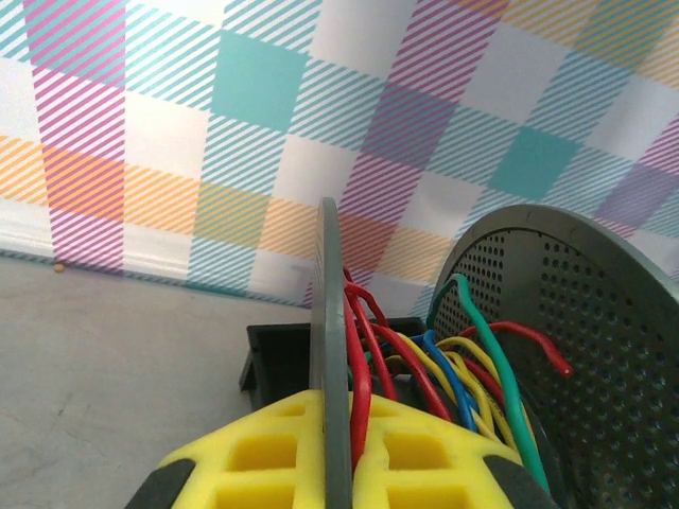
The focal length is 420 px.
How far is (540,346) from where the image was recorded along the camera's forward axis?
0.120 meters

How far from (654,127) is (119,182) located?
654mm

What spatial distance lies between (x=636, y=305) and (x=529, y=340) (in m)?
0.041

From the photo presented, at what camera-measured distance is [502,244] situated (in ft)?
0.468

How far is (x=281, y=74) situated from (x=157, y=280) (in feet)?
1.131

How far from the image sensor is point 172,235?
0.555 m

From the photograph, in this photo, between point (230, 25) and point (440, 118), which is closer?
point (230, 25)

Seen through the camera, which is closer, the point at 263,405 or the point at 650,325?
the point at 650,325

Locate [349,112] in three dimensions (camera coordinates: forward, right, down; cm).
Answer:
(46.6, 1.8, -16.0)

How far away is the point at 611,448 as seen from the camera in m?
0.098

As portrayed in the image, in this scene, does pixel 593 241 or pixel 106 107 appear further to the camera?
pixel 106 107

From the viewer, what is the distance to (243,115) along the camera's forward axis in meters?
0.459

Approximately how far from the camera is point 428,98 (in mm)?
461

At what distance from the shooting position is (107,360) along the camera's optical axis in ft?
1.552

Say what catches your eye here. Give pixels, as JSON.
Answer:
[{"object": "cables", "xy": [359, 361]}]

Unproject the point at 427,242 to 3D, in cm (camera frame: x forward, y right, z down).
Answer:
(59.3, 13.3, -1.9)

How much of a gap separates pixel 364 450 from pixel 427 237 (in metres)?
0.538

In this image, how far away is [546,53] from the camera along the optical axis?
0.438m
